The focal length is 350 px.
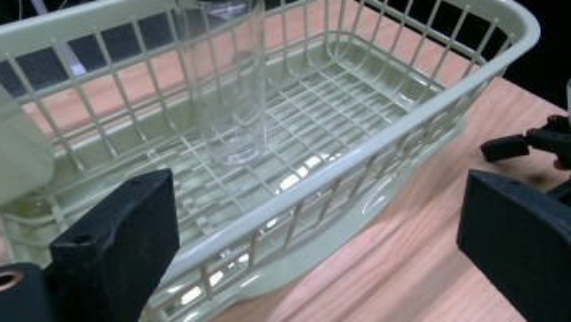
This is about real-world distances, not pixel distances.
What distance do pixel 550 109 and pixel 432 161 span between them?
7.73 inches

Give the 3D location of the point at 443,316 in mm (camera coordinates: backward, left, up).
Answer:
(-269, -124, -122)

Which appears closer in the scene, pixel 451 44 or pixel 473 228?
pixel 473 228

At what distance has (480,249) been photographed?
8.9cm

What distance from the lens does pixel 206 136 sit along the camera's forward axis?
0.299 meters

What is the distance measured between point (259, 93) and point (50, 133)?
0.856 ft

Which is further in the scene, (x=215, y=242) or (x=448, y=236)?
(x=448, y=236)

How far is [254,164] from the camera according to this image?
327 mm

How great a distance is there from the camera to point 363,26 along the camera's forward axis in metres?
0.538

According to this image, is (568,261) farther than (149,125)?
No

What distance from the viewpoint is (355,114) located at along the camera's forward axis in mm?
380

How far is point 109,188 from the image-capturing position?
0.300 meters

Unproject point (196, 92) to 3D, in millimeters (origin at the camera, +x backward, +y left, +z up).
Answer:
(-262, 67, 52)

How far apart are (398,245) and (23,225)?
0.305 meters

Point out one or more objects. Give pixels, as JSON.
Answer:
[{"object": "glass jar", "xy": [220, 72]}]

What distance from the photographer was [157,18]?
1.843 metres

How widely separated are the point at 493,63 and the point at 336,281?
0.197 m

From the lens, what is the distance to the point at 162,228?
8.9cm
